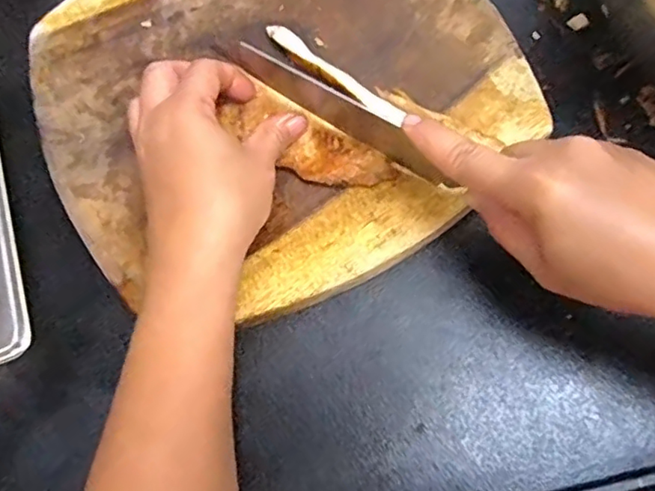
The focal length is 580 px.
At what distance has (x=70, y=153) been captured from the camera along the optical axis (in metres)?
0.357

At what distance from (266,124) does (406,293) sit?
0.126 meters

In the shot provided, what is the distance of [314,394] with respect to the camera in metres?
0.333

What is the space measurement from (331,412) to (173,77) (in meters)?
0.207

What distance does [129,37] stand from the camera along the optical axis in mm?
383

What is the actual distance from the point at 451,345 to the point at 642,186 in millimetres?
131

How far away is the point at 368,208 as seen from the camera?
33.7cm

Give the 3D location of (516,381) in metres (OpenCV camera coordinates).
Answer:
(0.101, 0.072, 0.325)

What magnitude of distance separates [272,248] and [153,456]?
130 mm

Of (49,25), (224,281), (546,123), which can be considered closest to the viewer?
(224,281)

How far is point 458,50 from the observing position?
364mm

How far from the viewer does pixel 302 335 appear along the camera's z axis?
34.0cm

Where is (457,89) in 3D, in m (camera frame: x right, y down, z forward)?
(0.080, -0.097, 0.356)

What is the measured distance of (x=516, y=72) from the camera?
357 mm

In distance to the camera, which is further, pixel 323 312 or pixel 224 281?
pixel 323 312

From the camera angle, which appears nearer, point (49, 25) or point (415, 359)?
point (415, 359)

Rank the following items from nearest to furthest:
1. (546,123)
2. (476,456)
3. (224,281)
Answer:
(224,281) → (476,456) → (546,123)

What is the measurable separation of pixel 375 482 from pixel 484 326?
0.334 ft

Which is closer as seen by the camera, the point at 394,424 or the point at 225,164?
the point at 225,164

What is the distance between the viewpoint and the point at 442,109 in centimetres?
35.1

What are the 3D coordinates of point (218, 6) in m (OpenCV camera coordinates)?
(-0.076, -0.167, 0.390)

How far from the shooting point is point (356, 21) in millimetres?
379

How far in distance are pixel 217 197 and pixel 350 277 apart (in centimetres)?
8.8
